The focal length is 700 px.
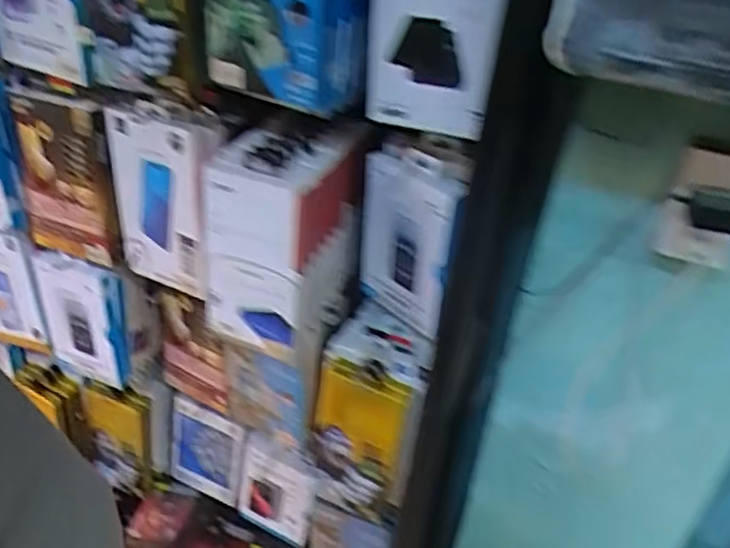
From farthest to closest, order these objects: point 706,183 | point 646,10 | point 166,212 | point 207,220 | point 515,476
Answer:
1. point 515,476
2. point 166,212
3. point 207,220
4. point 706,183
5. point 646,10

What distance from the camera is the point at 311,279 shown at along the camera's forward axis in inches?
32.19

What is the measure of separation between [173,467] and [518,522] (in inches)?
23.23

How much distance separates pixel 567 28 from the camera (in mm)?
551

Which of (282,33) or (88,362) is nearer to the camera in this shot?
(282,33)

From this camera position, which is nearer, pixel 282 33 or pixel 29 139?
pixel 282 33

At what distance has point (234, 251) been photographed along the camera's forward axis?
758mm

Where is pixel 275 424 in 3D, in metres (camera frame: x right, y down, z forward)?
(-0.126, 0.212, 0.983)

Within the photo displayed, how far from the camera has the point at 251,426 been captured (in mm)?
1044

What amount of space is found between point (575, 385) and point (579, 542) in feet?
0.959

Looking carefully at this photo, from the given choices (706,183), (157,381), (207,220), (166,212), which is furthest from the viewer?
(157,381)

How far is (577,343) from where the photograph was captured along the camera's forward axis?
0.819 meters

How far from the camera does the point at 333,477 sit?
0.919 meters

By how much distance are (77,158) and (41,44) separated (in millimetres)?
137

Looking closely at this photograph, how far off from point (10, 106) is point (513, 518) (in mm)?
898

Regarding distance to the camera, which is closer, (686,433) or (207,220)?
(207,220)

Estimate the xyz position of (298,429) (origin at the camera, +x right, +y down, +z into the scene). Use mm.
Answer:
(-92, 216, 969)

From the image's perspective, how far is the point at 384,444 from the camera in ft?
2.820

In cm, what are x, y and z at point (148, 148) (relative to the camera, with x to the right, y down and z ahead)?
(-24.9, -14.4, 80.6)

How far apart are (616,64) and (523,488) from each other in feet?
2.199

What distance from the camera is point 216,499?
1220 millimetres

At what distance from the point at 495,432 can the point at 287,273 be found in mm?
416

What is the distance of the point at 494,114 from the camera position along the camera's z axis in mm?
626
